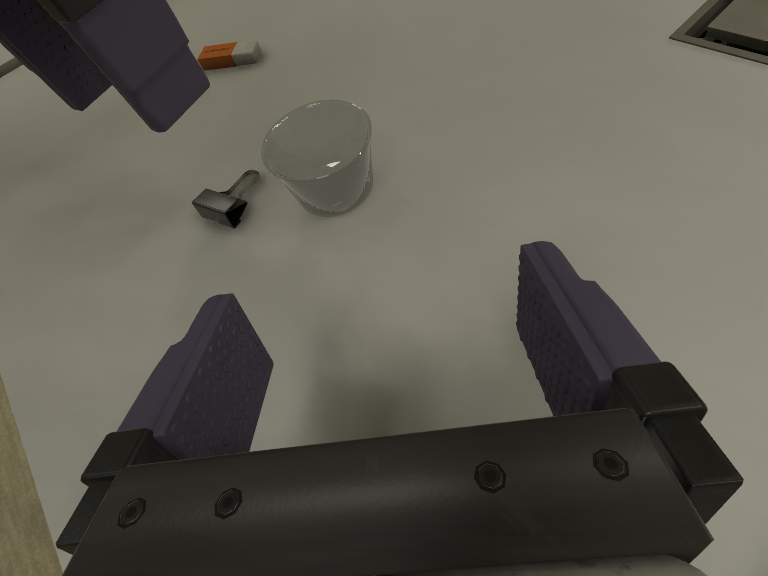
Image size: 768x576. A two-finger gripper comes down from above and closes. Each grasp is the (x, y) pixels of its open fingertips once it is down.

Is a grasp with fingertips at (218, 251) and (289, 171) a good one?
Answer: No

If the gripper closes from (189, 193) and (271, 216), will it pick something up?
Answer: Yes

